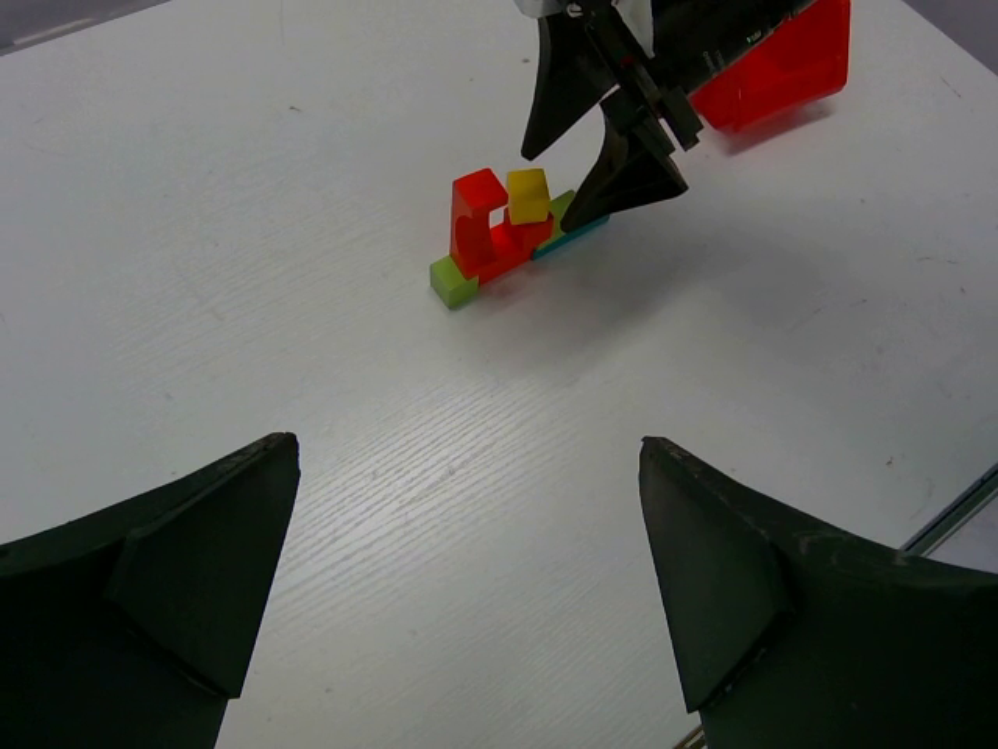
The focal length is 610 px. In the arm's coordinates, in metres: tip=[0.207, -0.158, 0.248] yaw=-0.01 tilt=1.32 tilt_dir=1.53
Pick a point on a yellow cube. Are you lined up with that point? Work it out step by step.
Yellow cube: at (527, 183)
Spot straight below the gripper: (438, 574)
Error right in the image ≈ 0.047 m
Error up in the image ≈ 0.232 m
Image right, in the arm's axes = (cos(yaw), sin(yaw)) = (cos(-0.01), sin(-0.01)) = (1.000, -0.010)
Image up, in the arm's axes = (-sin(yaw), cos(yaw)) = (0.010, 1.000)
Move = error right × image right + error up × image up = 0.047 × (1.000, -0.010) + 0.232 × (0.010, 1.000) = (0.049, 0.232) m
New position = tip + move = (0.207, -0.158) + (0.049, 0.232) = (0.256, 0.074) m
Distance to move = √(0.049² + 0.232²) = 0.237 m
Lined up (within 0.02 m)? 0.237 ≥ 0.02, so no
